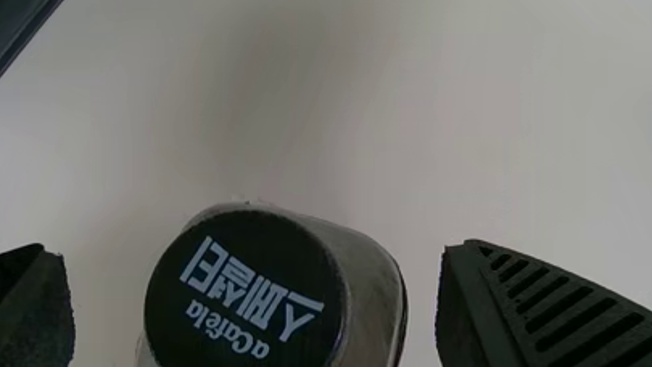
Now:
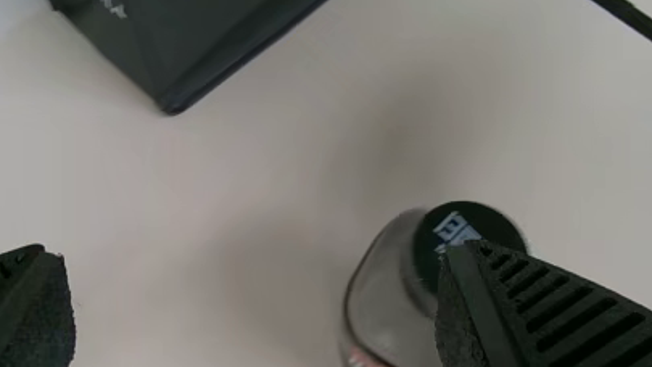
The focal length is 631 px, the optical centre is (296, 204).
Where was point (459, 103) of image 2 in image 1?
[315, 15]
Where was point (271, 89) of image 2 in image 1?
[74, 55]
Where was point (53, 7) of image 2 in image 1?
out of view
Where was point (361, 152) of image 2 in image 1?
[203, 109]
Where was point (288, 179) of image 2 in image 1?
[118, 167]
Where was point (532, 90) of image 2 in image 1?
out of view
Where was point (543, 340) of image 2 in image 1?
on the gripper
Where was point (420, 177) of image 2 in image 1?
[283, 124]
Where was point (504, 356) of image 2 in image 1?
on the gripper
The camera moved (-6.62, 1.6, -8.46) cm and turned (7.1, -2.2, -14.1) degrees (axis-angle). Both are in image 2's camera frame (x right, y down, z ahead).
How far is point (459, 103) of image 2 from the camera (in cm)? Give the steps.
In image 1: (315, 15)
Lens distortion: small
Without the rotation = (315, 15) rotated by (-7.1, 2.2, 14.1) degrees = (373, 109)
Shift in x = 373 - 459 = -86 px
Pixels from centre = 373 - 296 = 77 px
Depth = (focal length * move right - pixels from centre * move ahead) / shift = (631 * (-6.62) - 77 * (-8.46)) / (-86) = (-4177.22 - (-651.42)) / (-86) = -3525.8 / (-86) = 41.0 cm
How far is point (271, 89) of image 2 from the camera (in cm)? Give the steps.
In image 1: (74, 55)
Lens distortion: small
Without the rotation = (74, 55) rotated by (-7.1, 2.2, 14.1) degrees = (138, 92)
Shift in x = 138 - 271 = -133 px
Pixels from centre = 138 - 296 = -158 px
Depth = (focal length * move right - pixels from centre * move ahead) / shift = (631 * (-6.62) - (-158) * (-8.46)) / (-133) = (-4177.22 - 1336.68) / (-133) = -5513.9 / (-133) = 41.5 cm
